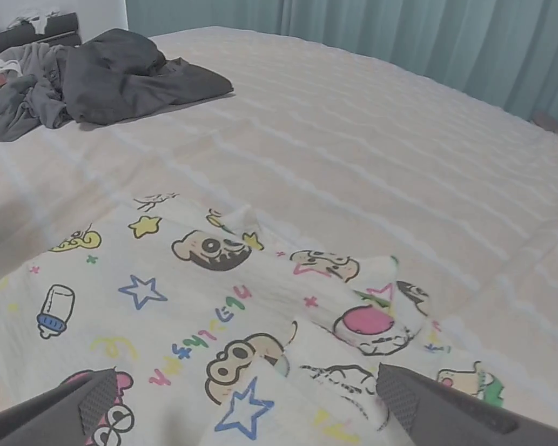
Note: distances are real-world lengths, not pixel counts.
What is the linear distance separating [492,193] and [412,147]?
0.476ft

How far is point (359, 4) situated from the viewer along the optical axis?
1.206 m

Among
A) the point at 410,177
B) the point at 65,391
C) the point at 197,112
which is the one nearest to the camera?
the point at 65,391

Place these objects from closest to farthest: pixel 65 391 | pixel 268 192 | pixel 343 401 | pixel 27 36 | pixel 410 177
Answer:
pixel 65 391 → pixel 343 401 → pixel 268 192 → pixel 410 177 → pixel 27 36

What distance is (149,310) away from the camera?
14.6cm

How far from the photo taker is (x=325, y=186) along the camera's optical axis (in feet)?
1.042

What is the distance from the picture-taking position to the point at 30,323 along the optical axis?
0.121 metres

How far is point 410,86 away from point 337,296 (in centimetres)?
88.3

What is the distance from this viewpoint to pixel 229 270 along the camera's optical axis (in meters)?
0.161

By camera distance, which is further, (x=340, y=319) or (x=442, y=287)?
(x=442, y=287)

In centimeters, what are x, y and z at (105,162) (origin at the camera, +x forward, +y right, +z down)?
(30.1, -21.2, -7.7)

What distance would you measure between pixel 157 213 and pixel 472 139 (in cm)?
64.6

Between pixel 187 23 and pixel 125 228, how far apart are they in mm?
2238

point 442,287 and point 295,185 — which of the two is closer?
point 442,287

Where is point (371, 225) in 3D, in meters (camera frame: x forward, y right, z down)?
(0.279, 0.094, 0.003)

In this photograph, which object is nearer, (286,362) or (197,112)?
(286,362)

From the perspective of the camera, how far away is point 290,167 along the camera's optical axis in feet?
1.104

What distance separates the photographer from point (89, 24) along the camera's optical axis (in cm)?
169.1

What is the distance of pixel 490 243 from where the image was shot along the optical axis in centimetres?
29.1

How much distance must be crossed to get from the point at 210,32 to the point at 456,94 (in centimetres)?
107.0

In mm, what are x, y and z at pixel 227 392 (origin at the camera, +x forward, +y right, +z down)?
(122, -24, 84)

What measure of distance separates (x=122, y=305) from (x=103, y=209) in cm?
14.2

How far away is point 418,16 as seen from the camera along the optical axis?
43.53 inches
